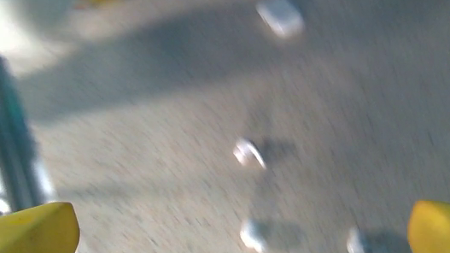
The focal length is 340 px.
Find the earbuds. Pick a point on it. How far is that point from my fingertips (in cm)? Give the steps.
Where the fingertips would meet: at (241, 219), depth: about 9.3 cm
Earbuds: at (248, 153), depth: about 33.9 cm
Forward = object depth - fingertip depth = 33.9 - 9.3 = 24.6 cm
Right of the fingertips: about 1.1 cm
Down from the fingertips: about 2.5 cm
Straight-line distance = sqrt(forward^2 + right^2 + down^2) = sqrt(24.6^2 + 1.1^2 + 2.5^2) = 24.8 cm
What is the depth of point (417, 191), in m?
0.306
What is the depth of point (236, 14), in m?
0.463
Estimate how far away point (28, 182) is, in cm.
35.5
